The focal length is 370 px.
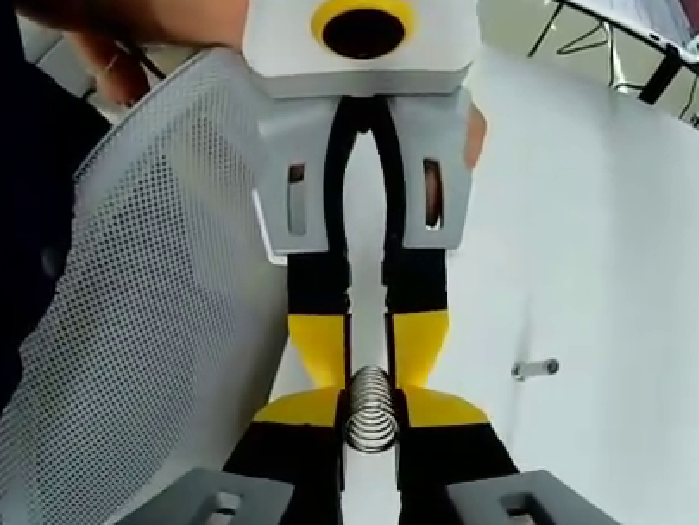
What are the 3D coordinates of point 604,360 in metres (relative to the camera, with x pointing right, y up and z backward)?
(0.232, -0.096, -0.268)

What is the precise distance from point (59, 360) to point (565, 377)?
0.370 m

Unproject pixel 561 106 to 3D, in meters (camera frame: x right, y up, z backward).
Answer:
(0.266, 0.191, -0.371)

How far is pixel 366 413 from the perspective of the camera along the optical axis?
107 mm

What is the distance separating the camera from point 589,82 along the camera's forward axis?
15.31 inches

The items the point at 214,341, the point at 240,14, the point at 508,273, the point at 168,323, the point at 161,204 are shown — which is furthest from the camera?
the point at 508,273

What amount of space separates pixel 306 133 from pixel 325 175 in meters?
0.017

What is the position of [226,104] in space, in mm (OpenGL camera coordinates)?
(-82, 102, -215)

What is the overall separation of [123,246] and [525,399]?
31.4 cm

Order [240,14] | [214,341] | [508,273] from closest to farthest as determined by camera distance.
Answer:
[240,14]
[214,341]
[508,273]

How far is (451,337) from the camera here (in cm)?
28.5

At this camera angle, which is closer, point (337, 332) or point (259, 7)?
point (259, 7)

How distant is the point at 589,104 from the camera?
373 millimetres

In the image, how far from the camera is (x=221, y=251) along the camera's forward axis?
0.261 m

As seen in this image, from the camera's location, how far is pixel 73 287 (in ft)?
0.531

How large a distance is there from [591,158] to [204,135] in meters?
0.397

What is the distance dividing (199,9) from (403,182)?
160 mm

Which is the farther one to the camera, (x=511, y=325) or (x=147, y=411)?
(x=511, y=325)

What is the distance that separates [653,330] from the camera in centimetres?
27.2

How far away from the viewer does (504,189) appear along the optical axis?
0.331 meters

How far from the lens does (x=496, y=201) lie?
326 mm

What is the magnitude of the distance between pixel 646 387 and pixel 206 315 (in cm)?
40.4

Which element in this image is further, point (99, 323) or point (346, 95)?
point (99, 323)
